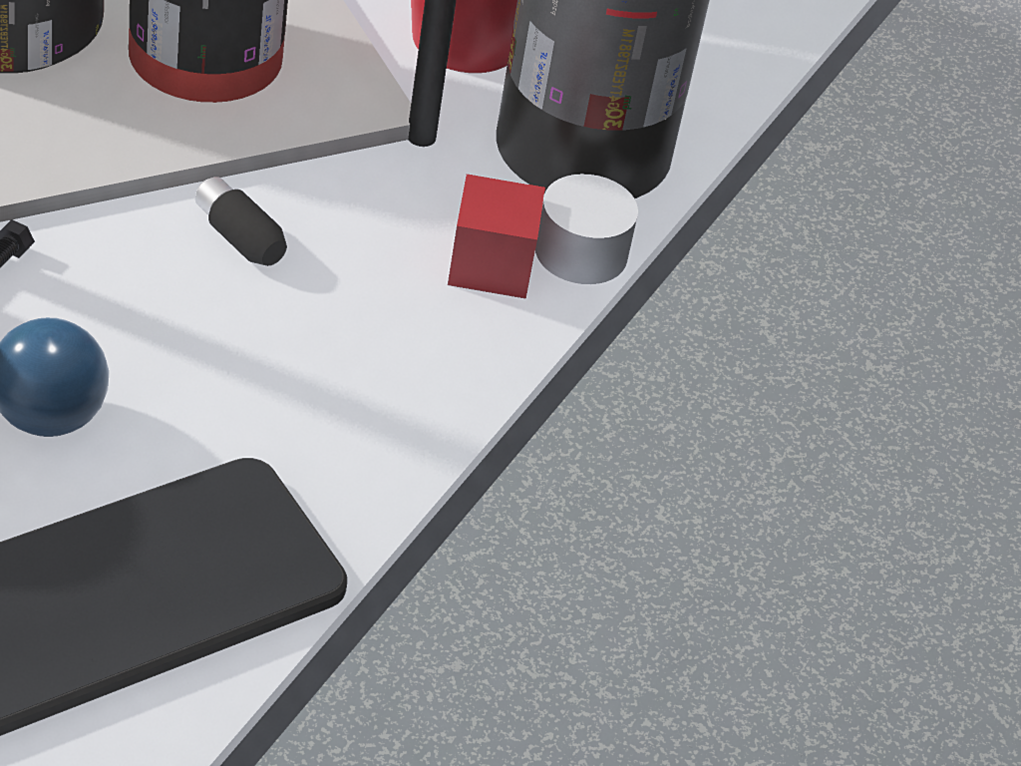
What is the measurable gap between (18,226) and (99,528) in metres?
0.15

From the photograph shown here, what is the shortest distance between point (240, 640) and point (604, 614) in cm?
91.9

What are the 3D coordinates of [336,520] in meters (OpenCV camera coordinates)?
(-0.062, 0.049, 0.891)

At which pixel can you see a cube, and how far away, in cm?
[496,235], 96.5 cm

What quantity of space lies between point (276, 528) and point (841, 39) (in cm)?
41.0

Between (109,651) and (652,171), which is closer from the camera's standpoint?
(109,651)

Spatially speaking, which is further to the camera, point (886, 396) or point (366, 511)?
point (886, 396)

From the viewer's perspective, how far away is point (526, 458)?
6.045 feet

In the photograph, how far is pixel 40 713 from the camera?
80.9 cm

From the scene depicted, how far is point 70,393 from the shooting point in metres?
0.88

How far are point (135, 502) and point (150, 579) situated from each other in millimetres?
36

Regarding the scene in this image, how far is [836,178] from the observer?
6.962ft

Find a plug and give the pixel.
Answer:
[241, 221]

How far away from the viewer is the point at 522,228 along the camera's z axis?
96.7 cm

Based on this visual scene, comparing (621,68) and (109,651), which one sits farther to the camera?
(621,68)

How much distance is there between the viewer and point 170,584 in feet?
2.79

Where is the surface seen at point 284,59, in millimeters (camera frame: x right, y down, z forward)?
(-96, -138, 1059)

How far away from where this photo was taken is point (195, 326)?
951mm

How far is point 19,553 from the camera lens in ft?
2.79
